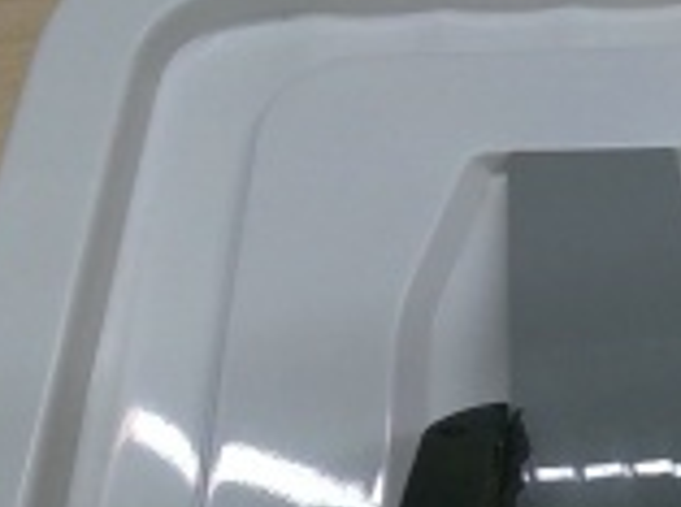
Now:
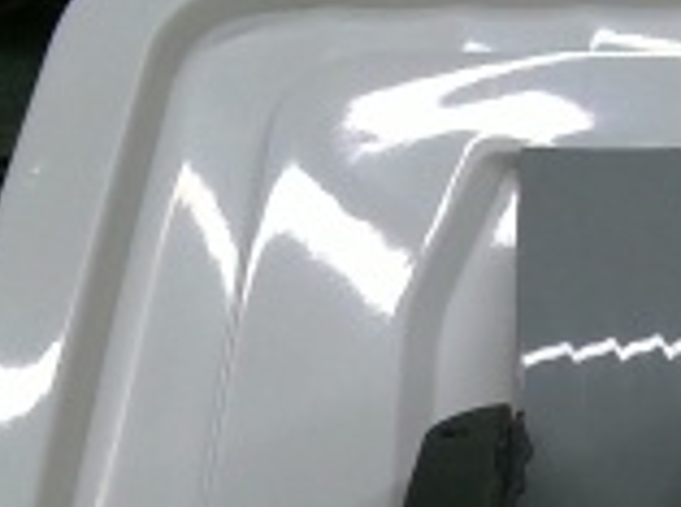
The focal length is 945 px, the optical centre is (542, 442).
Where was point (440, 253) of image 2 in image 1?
moved
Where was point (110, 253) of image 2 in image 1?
moved
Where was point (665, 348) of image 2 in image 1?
moved
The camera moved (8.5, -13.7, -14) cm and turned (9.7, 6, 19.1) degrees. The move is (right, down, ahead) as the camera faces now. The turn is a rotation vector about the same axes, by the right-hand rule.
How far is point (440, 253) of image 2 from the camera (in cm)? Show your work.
Match in image 1: it moved, so can't triangulate
Depth ≈ 12.6 cm
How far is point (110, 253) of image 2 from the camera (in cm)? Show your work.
Match in image 1: it moved, so can't triangulate
Depth ≈ 12.1 cm
